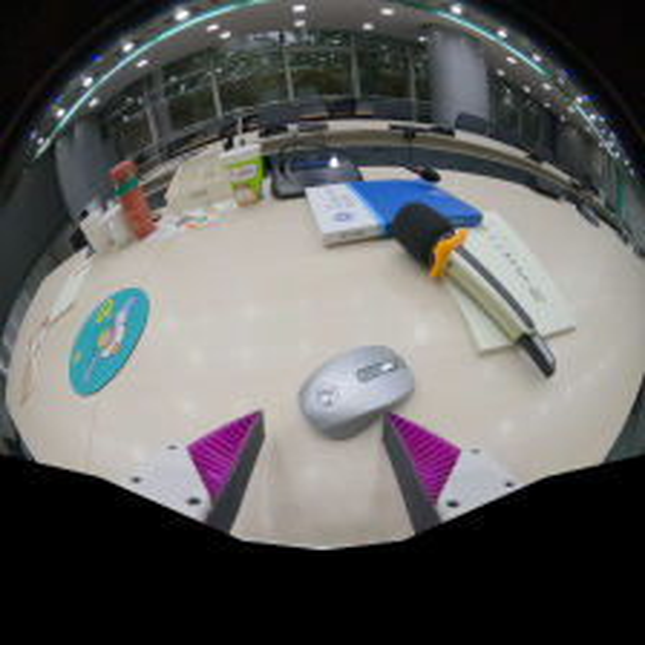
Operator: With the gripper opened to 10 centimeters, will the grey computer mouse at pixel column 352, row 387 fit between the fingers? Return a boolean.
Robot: True
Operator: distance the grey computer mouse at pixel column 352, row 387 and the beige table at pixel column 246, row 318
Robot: 15.9 centimeters.
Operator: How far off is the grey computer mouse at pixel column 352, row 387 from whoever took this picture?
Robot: 18.7 centimeters.
